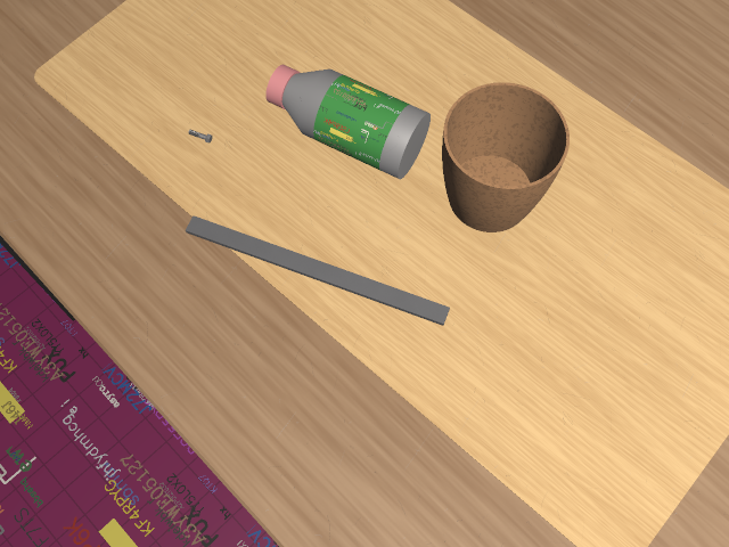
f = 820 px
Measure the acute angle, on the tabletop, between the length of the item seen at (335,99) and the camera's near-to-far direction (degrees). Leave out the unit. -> 61
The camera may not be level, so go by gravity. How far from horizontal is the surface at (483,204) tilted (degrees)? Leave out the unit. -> 85
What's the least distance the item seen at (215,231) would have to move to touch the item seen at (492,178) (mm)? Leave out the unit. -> 63
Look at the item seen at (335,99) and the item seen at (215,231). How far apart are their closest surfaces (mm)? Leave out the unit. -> 77
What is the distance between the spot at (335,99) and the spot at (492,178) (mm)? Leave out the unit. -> 129
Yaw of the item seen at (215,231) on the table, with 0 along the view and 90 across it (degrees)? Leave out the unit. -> 68
